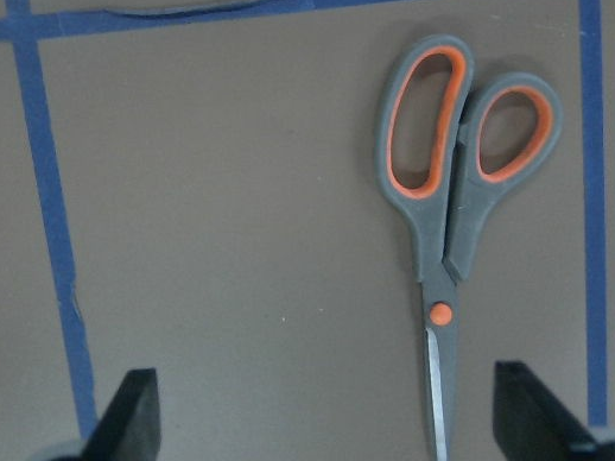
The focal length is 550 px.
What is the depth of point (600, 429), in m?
0.268
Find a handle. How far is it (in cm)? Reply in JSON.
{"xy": [423, 204], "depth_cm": 23.4}
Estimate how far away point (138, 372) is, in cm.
14.2
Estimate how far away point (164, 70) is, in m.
0.228
